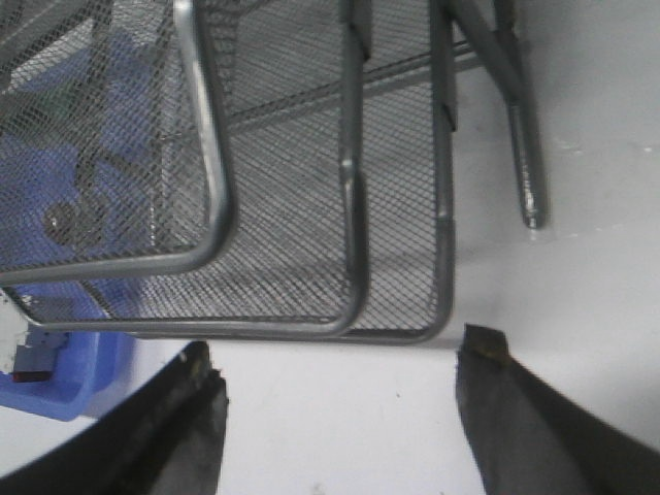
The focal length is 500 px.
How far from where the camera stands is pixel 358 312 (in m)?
0.14

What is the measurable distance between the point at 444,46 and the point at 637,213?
99 mm

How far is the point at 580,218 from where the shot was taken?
0.681 ft

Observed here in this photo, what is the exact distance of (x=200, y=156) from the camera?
10.6cm

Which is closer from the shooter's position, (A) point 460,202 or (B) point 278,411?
(A) point 460,202

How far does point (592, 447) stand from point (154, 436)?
63 mm

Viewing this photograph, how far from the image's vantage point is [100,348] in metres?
0.37

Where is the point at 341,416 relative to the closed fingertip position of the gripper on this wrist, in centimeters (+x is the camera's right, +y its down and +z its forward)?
(0.3, 5.9, 13.9)

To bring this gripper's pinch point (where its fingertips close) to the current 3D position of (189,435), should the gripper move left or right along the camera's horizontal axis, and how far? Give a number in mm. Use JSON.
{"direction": "left", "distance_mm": 25}

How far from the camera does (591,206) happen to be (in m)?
0.21

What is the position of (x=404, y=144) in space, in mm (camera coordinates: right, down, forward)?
(36, -47, 260)

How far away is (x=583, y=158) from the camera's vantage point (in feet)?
0.69

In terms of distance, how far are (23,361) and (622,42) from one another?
1.565ft

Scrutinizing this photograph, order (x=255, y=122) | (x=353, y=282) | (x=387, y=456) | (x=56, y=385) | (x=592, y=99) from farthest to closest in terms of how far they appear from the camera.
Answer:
(x=56, y=385) → (x=255, y=122) → (x=387, y=456) → (x=592, y=99) → (x=353, y=282)

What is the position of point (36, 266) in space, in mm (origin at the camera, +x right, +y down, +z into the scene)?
(-93, 9, 160)

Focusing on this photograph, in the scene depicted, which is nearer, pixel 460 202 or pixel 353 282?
pixel 353 282

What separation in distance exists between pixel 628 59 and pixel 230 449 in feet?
0.92

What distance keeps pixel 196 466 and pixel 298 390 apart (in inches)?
7.54

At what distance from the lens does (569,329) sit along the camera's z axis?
0.663ft

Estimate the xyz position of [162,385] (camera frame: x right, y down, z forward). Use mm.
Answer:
(-31, 27, 91)

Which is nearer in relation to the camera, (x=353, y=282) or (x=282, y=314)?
(x=353, y=282)

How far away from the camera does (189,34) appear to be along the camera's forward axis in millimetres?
99

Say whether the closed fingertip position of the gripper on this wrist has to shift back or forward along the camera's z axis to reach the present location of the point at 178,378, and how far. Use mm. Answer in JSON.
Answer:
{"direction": "back", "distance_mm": 24}

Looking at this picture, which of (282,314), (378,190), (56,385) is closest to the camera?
(282,314)

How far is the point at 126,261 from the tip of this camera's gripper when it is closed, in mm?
59

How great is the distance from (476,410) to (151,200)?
0.15 m

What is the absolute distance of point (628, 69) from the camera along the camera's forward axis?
0.21 m
